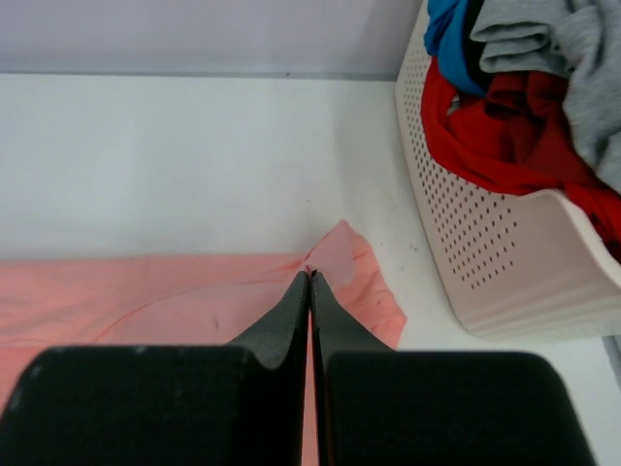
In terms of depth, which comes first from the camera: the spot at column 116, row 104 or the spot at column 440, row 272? The spot at column 440, row 272.
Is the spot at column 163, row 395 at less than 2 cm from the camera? Nope.
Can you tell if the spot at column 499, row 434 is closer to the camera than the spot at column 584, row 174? Yep.
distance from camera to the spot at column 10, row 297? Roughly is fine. 33 cm.
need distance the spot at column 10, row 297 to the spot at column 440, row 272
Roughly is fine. 40 cm.
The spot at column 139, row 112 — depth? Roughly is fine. 43 cm.
